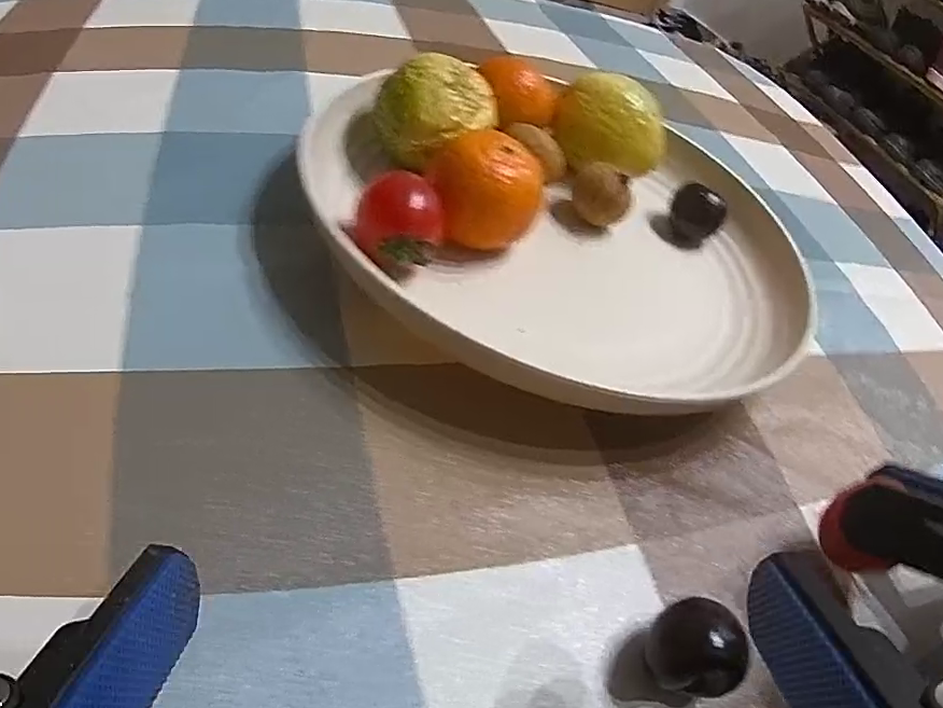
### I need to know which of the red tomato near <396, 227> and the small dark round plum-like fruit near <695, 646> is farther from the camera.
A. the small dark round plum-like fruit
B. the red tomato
B

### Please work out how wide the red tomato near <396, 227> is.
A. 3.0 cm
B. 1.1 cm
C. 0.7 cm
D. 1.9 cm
A

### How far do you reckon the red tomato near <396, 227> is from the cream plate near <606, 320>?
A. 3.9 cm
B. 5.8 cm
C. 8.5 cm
C

